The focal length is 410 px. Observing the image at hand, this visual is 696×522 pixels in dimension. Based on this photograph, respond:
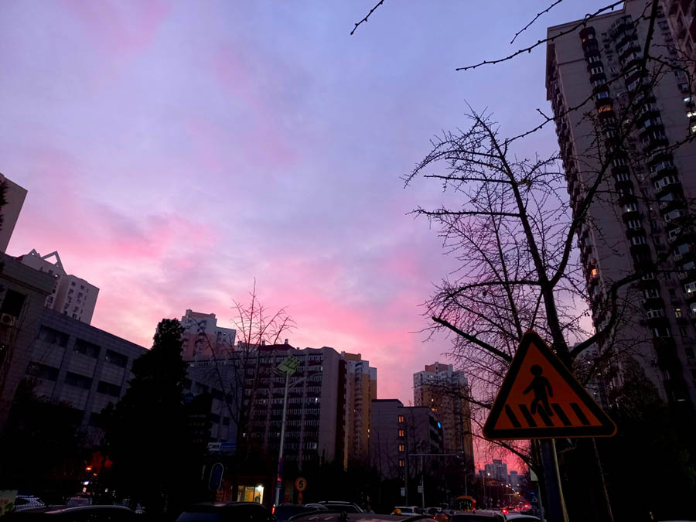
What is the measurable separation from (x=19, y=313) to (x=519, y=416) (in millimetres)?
36841

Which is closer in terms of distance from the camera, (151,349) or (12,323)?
(151,349)

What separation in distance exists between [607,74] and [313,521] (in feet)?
276

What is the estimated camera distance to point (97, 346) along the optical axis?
5162cm

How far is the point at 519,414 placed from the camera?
323 cm

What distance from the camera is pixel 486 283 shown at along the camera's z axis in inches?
277

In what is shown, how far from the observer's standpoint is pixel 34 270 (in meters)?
32.1

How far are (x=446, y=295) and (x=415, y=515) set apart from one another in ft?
13.3

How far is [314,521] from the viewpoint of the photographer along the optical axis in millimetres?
4395

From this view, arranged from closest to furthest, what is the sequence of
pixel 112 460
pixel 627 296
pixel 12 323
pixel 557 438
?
pixel 557 438 → pixel 627 296 → pixel 112 460 → pixel 12 323

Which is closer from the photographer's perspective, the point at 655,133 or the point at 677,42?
the point at 677,42

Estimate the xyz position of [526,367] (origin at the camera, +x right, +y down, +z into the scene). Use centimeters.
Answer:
(145, 87, 334)

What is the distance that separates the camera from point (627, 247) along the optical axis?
57.8 metres

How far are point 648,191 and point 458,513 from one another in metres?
64.8

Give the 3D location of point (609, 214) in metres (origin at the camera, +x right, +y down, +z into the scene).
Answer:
(38.93, -6.92, 61.28)

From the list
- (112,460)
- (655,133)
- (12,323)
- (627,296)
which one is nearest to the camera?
(627,296)

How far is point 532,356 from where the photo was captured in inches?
131

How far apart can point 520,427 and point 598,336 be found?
399 centimetres

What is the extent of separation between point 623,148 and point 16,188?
2736 inches

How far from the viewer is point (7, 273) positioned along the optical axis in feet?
96.2

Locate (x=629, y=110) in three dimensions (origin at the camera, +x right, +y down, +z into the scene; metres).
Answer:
(3.27, -1.74, 4.77)

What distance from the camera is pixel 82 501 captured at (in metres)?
26.2

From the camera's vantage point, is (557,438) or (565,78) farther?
(565,78)
